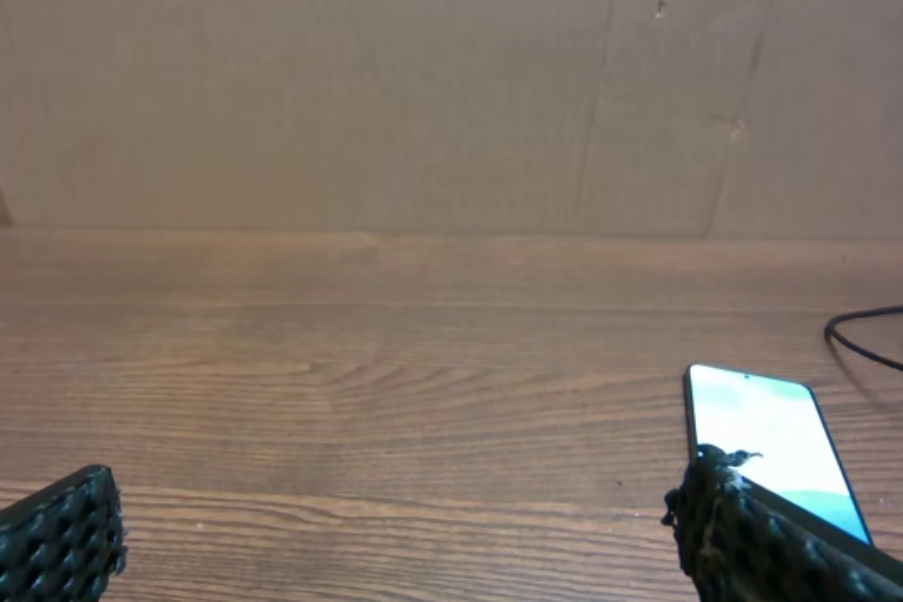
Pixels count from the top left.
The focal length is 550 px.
Q1. the phone at [753, 412] less than 0.2 m from the end effector fingertips
True or false?
A1. false

